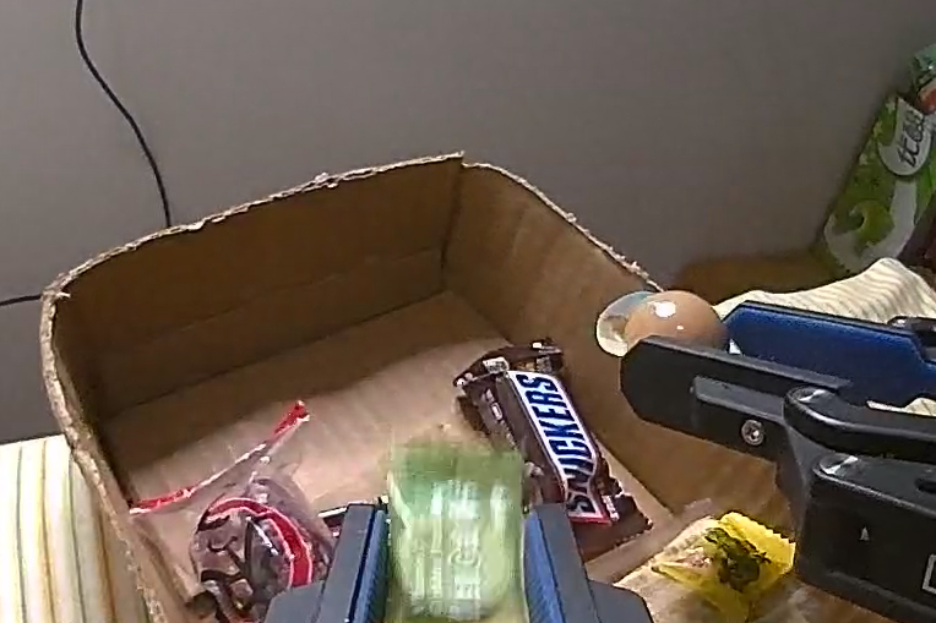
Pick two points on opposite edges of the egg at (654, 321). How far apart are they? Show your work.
Real span: about 3.0 cm
Opposite edges: (595, 328), (718, 314)
Span in pixels = sqrt((718 - 595)^2 + (328 - 314)^2) = 124 px
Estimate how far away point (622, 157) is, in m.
0.668
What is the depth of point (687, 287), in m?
0.824
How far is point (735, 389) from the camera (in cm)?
13.9
